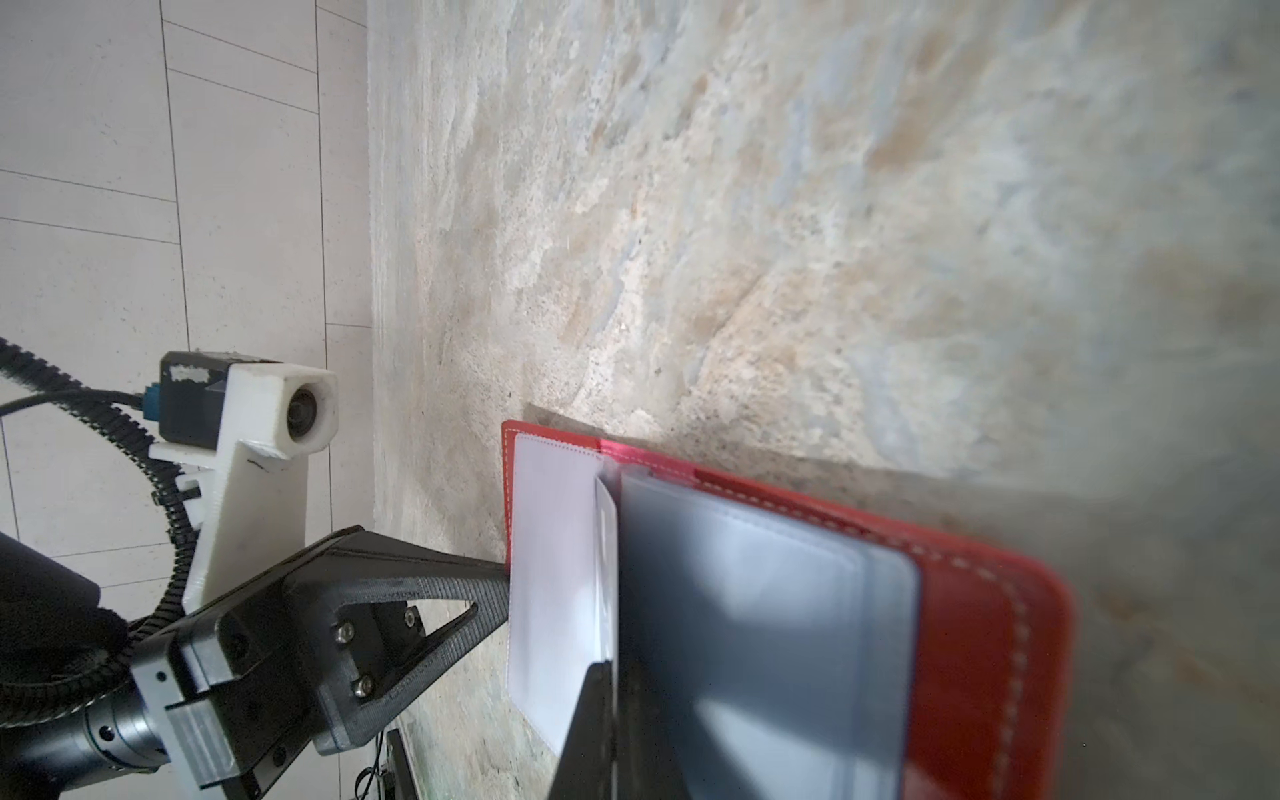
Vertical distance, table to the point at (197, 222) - 6.0 in
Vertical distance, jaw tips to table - 0.9 in
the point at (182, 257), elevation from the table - 6.5 in
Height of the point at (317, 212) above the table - 1.8 in
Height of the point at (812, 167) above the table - 0.0 in
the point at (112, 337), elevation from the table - 8.8 in
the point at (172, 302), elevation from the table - 6.9 in
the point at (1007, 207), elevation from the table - 0.0 in
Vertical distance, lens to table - 2.9 in
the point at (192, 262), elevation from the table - 6.2 in
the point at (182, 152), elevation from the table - 6.2 in
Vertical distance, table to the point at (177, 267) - 6.7 in
